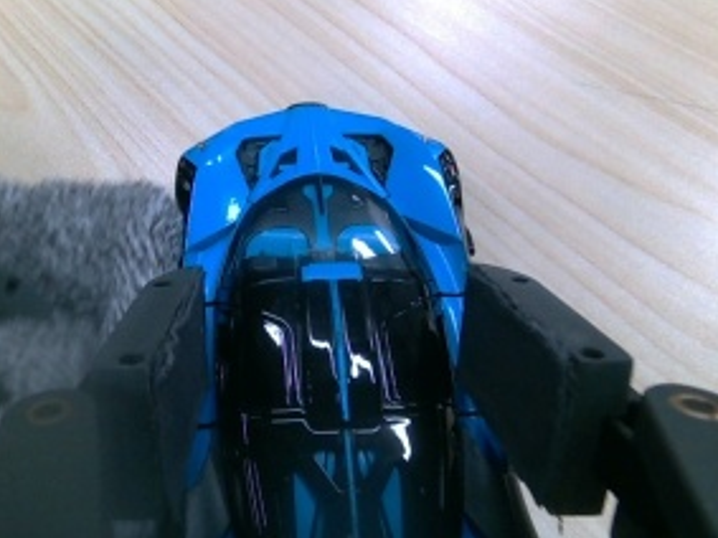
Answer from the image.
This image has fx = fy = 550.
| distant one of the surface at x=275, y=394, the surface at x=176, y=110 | surface at x=176, y=110 |
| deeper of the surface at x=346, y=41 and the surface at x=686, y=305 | surface at x=346, y=41 |
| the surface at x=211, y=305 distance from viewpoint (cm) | 9.5 |
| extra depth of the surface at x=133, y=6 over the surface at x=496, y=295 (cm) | 10.1 |
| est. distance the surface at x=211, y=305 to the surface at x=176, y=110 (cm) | 9.4 |
